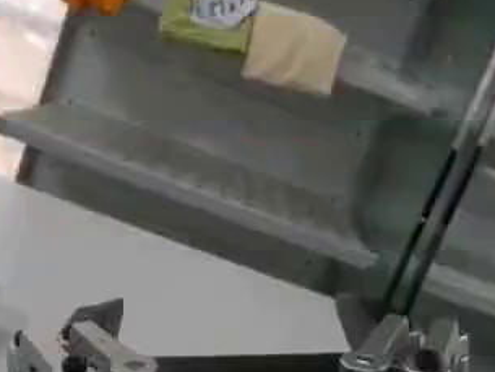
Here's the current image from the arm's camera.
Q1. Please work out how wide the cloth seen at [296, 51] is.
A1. 184 mm.

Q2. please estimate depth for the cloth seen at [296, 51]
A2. 1106 mm.

